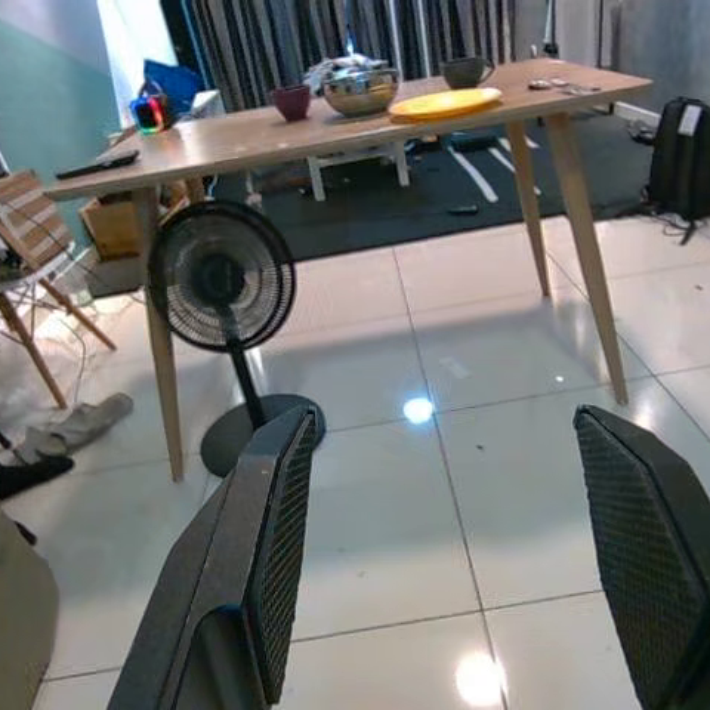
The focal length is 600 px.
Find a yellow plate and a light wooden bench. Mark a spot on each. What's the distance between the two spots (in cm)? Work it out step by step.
Yellow plate: pixel (445, 104), depth ~ 107.1 cm
Light wooden bench: pixel (349, 124), depth ~ 113.7 cm
Gap across the image ~ 17.6 cm
Depth gap = 113.7 - 107.1 = 6.6 cm
Distance = sqrt(gap across the image**2 + depth gap**2) = sqrt(17.6**2 + 6.6**2) = 18.8 cm
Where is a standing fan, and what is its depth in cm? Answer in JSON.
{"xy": [222, 281], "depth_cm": 126.5}
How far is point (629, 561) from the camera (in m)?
0.085
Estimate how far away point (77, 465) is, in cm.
149.4
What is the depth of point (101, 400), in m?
1.737
